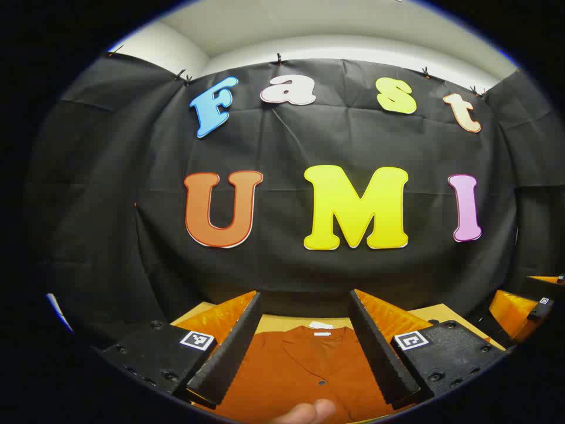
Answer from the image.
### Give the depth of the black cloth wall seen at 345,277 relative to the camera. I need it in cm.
Seen from the camera, the black cloth wall seen at 345,277 lies at a depth of 53 centimetres.

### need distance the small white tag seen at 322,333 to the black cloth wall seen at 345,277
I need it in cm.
A string stretched from the small white tag seen at 322,333 to the black cloth wall seen at 345,277 would measure 24 centimetres.

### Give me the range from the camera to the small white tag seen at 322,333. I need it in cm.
The small white tag seen at 322,333 is at a depth of 49 centimetres.

